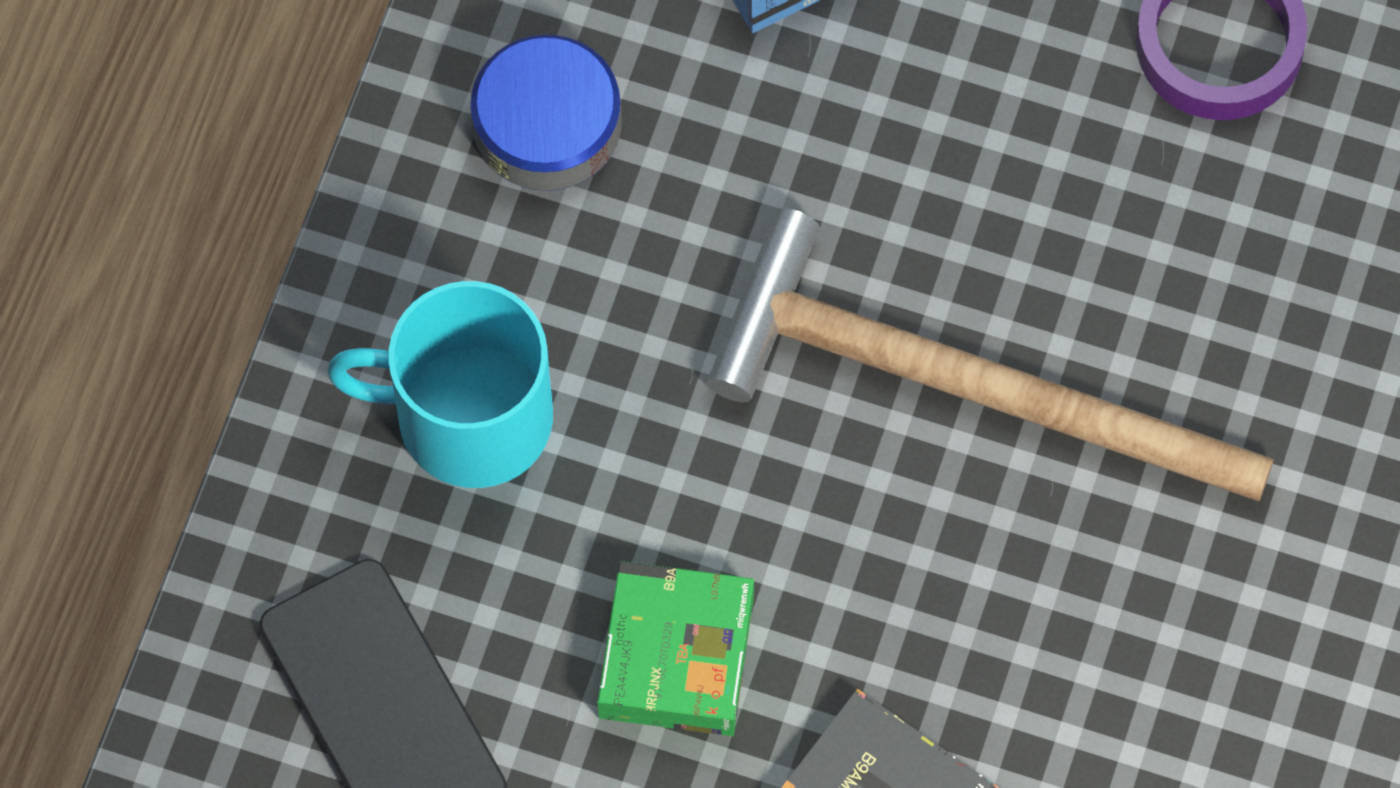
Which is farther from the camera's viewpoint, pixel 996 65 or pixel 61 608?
pixel 61 608

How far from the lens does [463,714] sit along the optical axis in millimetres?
3133

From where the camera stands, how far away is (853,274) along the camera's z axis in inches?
127.29

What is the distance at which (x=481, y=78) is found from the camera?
324.1cm

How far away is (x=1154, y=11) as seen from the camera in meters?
3.263

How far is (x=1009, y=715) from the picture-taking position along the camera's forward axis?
3138mm

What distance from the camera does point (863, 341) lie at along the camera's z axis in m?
3.192

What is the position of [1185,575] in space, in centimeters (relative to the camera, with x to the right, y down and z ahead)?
(26.9, 10.0, 316.6)

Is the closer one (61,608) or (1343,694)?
(1343,694)

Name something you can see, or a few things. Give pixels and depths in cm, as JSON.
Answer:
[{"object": "hammer", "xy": [950, 370], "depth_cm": 318.5}, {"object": "can", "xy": [546, 112], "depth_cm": 323.3}]

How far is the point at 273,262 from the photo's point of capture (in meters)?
4.067

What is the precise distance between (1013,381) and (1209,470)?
0.392ft

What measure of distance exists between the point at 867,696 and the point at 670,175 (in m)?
0.336

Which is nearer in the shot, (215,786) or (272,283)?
(215,786)

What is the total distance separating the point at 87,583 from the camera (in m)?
3.981

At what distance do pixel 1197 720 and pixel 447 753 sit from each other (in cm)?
41.1

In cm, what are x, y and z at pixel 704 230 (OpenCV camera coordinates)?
(0.3, -9.3, 324.4)

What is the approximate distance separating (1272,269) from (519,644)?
477 millimetres
